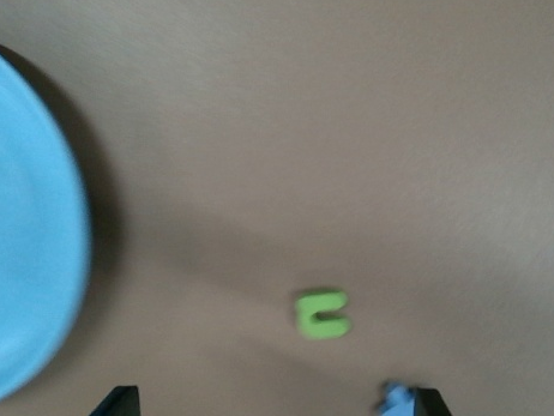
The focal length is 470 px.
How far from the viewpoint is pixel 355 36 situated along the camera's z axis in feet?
0.73

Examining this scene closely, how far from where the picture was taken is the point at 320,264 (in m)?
0.24

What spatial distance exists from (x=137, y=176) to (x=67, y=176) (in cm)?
3.4

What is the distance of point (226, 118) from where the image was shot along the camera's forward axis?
0.753 feet

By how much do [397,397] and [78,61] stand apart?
0.23 m

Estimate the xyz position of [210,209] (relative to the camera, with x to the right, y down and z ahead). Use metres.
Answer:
(-0.033, 0.001, 0.234)

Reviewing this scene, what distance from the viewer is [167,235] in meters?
0.24

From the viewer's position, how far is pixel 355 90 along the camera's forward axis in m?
0.23

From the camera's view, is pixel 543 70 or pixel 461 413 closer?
pixel 543 70

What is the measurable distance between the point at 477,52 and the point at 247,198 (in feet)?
0.43

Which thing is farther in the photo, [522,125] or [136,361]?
[136,361]

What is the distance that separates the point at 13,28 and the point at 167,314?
0.505ft

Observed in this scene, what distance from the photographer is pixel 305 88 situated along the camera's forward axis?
8.91 inches

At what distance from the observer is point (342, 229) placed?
0.23 metres

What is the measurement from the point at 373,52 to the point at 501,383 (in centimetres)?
18.6

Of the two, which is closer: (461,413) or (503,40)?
(503,40)

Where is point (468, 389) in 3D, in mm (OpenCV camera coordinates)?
(104, 99, 240)

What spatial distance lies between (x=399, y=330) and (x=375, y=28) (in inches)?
5.95

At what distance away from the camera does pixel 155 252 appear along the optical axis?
23.8 centimetres

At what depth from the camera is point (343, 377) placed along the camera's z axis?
24.2 cm

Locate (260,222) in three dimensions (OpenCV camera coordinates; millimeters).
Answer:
(-8, 7, 234)
